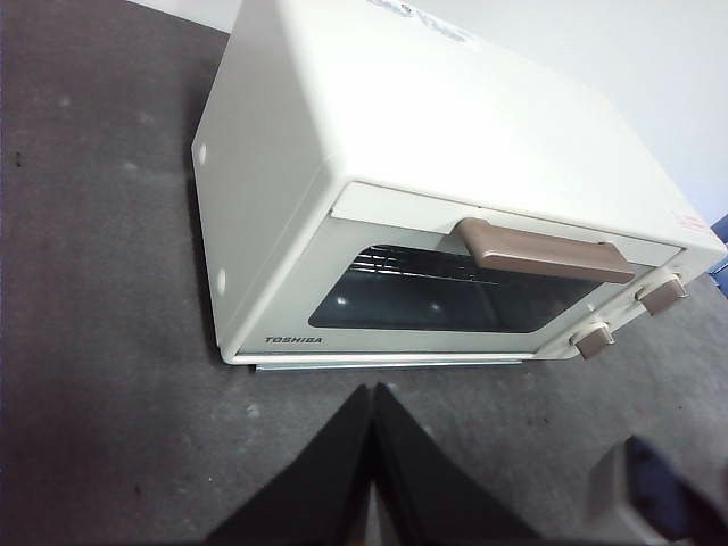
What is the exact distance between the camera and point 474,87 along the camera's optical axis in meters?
0.357

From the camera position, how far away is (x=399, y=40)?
34.3 cm

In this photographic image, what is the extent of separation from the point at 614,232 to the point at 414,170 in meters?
0.160

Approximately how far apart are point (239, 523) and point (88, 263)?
1.155 ft

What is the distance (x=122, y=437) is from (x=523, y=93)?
36.7 centimetres

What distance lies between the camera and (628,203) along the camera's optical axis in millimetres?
361

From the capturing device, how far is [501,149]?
12.33 inches

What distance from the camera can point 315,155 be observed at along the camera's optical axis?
241 mm

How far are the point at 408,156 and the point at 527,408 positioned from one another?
1.110ft

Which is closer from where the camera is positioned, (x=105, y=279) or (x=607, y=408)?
(x=105, y=279)

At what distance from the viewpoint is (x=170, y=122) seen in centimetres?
50.4

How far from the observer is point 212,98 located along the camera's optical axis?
399 mm

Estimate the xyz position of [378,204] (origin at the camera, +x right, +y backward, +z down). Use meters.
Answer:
(0.003, -0.248, -0.034)

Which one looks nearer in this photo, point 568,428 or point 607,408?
point 568,428

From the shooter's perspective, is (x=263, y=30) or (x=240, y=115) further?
(x=240, y=115)

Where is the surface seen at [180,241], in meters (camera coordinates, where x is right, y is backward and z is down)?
(-0.157, -0.422, -0.026)

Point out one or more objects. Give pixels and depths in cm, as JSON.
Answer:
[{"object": "oven", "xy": [375, 149], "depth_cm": 24.3}]

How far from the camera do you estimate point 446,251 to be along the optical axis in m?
0.303
